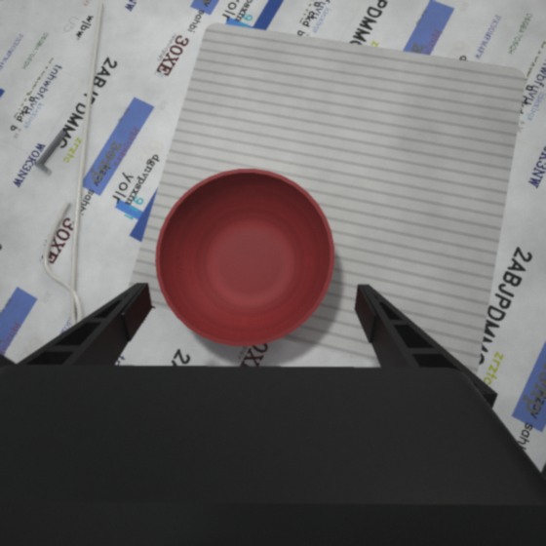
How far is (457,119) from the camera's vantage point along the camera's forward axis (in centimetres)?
27.2

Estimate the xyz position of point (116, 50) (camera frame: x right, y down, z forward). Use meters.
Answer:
(-0.147, -0.209, 0.307)

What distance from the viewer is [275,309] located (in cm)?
25.1

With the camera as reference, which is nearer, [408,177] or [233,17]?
[408,177]

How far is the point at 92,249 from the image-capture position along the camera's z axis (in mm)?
281

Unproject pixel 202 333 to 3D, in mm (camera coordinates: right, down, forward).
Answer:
(-48, 42, 224)

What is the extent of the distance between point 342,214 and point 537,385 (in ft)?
0.626

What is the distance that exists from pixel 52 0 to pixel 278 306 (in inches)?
14.66

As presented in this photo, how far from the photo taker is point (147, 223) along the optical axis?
28.0cm

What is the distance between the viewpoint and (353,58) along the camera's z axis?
11.28 inches

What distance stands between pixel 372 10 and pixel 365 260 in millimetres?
227

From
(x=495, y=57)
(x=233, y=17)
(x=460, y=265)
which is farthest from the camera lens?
(x=233, y=17)

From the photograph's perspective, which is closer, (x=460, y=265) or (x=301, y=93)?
(x=460, y=265)

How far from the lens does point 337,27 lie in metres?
0.292

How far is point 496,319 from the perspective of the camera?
0.812ft

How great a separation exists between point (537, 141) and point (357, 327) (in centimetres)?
20.9

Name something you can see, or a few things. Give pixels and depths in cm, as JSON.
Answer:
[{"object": "hex key", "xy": [49, 152], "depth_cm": 29.3}, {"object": "bowl", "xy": [245, 257], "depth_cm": 26.5}]

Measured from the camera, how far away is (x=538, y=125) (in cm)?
26.6
